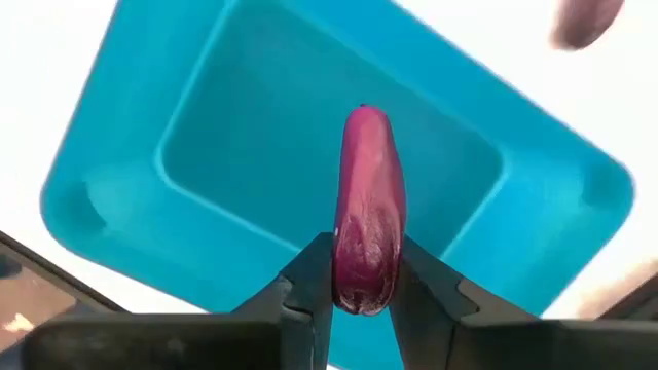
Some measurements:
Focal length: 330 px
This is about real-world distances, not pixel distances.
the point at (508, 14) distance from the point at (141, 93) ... 183 millimetres.
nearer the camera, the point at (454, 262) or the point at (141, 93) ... The point at (141, 93).
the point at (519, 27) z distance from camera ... 164 millimetres.
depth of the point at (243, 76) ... 163 millimetres.
